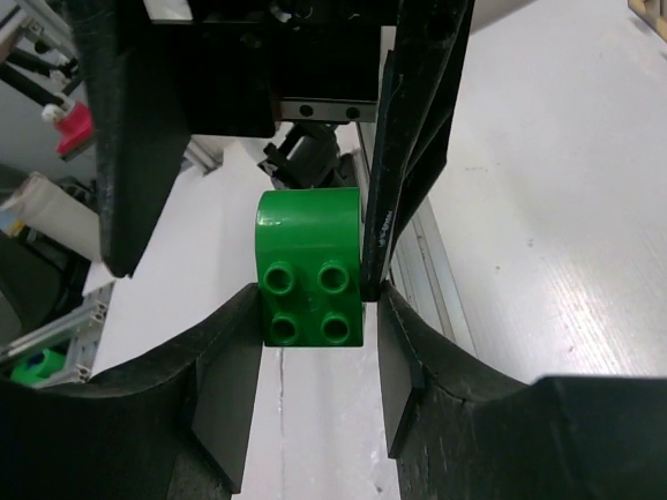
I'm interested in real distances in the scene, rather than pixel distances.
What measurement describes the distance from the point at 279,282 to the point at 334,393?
357 millimetres

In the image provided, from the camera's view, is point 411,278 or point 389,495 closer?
point 389,495

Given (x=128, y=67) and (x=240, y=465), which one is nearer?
(x=240, y=465)

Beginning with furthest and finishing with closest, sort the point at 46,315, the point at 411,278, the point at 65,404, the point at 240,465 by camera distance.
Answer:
the point at 46,315, the point at 411,278, the point at 240,465, the point at 65,404

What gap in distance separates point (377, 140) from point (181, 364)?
0.082 m

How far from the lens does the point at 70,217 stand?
0.809 m

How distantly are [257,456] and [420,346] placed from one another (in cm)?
44.9

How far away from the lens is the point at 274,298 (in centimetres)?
14.1

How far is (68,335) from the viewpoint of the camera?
794 millimetres

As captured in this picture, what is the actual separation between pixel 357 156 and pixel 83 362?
0.546m

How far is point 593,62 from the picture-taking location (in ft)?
1.723

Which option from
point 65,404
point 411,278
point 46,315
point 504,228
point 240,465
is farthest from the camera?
point 46,315

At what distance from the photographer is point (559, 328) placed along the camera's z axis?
0.390 m

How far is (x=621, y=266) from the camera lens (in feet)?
1.280

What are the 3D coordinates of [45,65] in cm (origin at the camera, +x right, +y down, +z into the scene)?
(-76.2, -48.9, 117.8)

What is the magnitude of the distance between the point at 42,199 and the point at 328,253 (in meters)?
0.806

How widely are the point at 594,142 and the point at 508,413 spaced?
0.518 meters

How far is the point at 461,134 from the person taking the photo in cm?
57.6

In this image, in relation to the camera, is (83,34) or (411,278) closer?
(83,34)

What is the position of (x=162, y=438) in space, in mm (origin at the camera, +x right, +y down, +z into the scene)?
(-21, 24, 57)

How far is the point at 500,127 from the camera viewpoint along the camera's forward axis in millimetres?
547

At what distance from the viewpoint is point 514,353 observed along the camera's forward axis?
399 mm

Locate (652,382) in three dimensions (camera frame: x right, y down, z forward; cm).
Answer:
(2.4, 1.0, 3.4)
